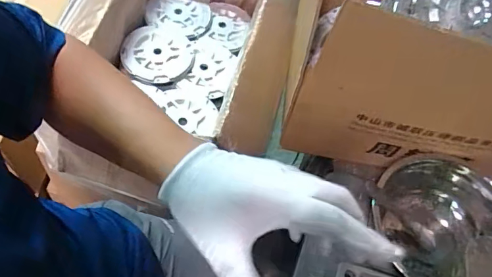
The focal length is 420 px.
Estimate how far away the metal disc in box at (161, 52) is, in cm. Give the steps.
Edge pixels: (119, 56), (194, 56)
Physical span ≈ 14.7 cm
Span in pixels = 194 - 119 = 75 px
Distance from the camera = focal length * physical span / span in pixels = 420 * 14.7 / 75 = 82.3 cm
